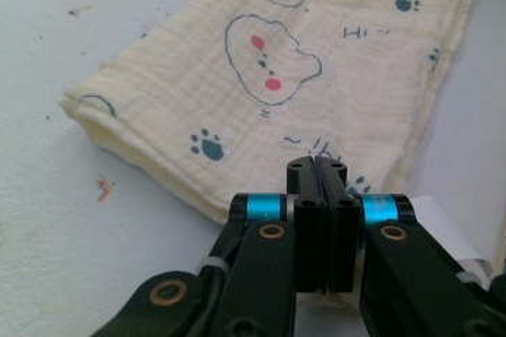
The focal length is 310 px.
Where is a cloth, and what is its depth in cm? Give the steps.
Location: (260, 83)
Edges: (66, 111), (429, 111)
Span in pixels = 429 - 66 = 363 px
Actual span ≈ 16.5 cm
Depth = focal length · actual span / span in pixels = 310 · 16.5 / 363 = 14.1 cm
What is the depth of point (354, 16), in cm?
19.1
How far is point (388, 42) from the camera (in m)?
0.182
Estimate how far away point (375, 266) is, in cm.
6.7
